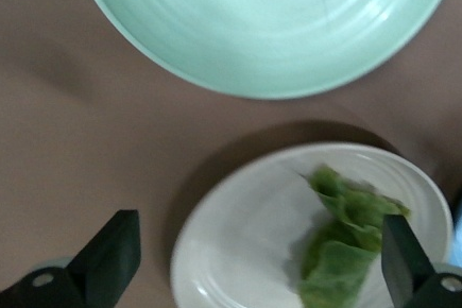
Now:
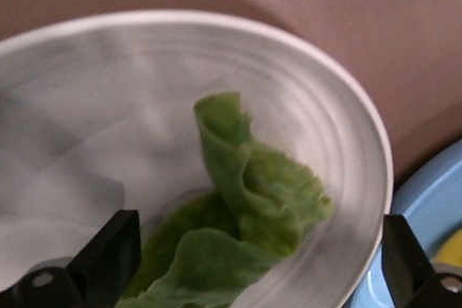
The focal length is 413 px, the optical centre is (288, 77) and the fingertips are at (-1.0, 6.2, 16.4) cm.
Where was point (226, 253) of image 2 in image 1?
[346, 253]
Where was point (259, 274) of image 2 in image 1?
[369, 262]
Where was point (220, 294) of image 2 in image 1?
[351, 275]
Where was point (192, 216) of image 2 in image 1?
[326, 233]
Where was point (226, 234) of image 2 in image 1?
[343, 243]
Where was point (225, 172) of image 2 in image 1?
[336, 210]
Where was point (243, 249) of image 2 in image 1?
[354, 250]
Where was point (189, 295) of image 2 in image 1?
[335, 277]
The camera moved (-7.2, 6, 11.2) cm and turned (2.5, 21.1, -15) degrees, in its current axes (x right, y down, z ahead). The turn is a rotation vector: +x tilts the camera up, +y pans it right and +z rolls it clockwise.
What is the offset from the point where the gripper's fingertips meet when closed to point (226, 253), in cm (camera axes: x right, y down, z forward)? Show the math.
Match in image 1: (346, 253)
Lens distortion: small
Corrected for the turn = (346, 253) rotated by (-2.5, -21.1, 15) degrees = (139, 271)
Disparity in x = 139 − 226 = -87 px
Pixels from centre = 139 − 288 = -149 px
Depth = (focal length × move right − pixels from centre × move ahead) / disparity = (413 × (-7.2) − (-149) × 11.2) / (-87) = (-2973.6 − (-1668.8)) / (-87) = -1304.8 / (-87) = 15.0 cm
Right of the camera = (x − centre x) × depth / focal length = (226 − 288) × 15.0 / 413 = -2.3 cm
Down from the camera = (y − centre y) × depth / focal length = (253 − 77) × 15.0 / 413 = 6.4 cm
From the fingertips = (right, down, depth) − fingertips = (-2.3, 6.4, 15.0) − (-1.0, 6.2, 16.4) = (-1.3, 0.2, -1.4) cm
Between the fingers? yes
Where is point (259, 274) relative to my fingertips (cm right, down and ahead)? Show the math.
Match in image 1: (369, 262)
Lens distortion: small
Corrected for the turn = (369, 262) rotated by (-2.5, -21.1, 15) degrees = (161, 283)
Disparity in x = 161 − 259 = -98 px
Pixels from centre = 161 − 288 = -127 px
Depth = (focal length × move right − pixels from centre × move ahead) / disparity = (413 × (-7.2) − (-127) × 11.2) / (-98) = (-2973.6 − (-1422.4)) / (-98) = -1551.2 / (-98) = 15.8 cm
Right of the camera = (x − centre x) × depth / focal length = (259 − 288) × 15.8 / 413 = -1.1 cm
Down from the camera = (y − centre y) × depth / focal length = (274 − 77) × 15.8 / 413 = 7.5 cm
From the fingertips = (right, down, depth) − fingertips = (-1.1, 7.5, 15.8) − (-1.0, 6.2, 16.4) = (-0.1, 1.3, -0.6) cm
Between the fingers? maybe
